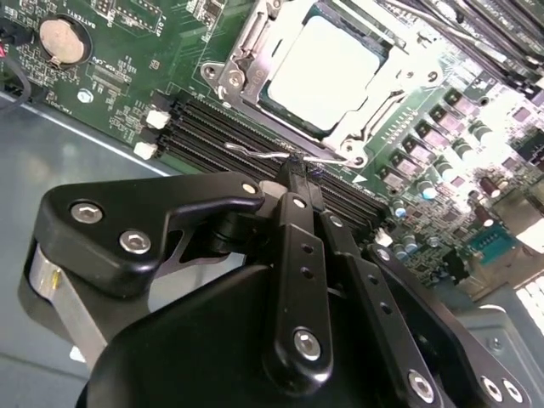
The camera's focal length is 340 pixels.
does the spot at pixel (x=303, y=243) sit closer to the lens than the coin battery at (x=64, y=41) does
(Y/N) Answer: Y
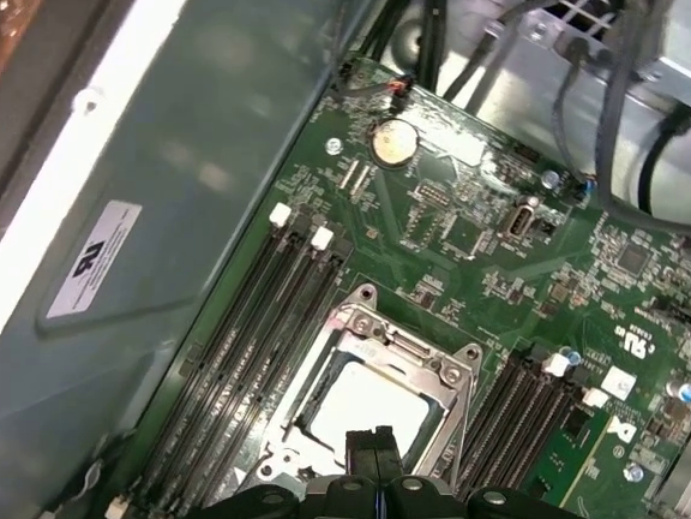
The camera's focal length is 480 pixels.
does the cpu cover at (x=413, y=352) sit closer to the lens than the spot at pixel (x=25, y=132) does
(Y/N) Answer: N
